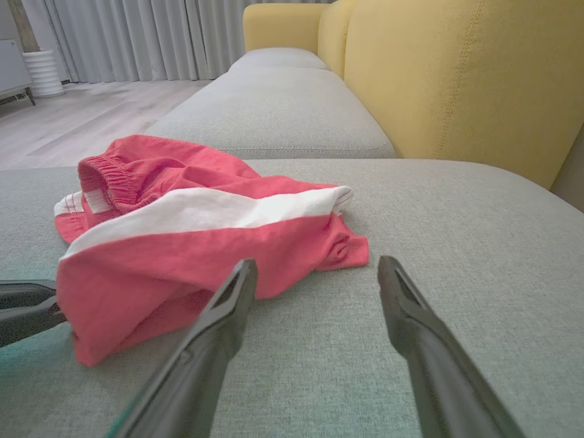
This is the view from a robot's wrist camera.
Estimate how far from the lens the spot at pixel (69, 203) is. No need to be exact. Estimated at 28 centimeters.
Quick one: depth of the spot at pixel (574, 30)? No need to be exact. It's roughly 45 centimeters from the lens.
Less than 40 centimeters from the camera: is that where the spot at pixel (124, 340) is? Yep
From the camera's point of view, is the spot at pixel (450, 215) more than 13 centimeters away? Yep
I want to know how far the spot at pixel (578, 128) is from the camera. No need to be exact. 54 centimeters, roughly.
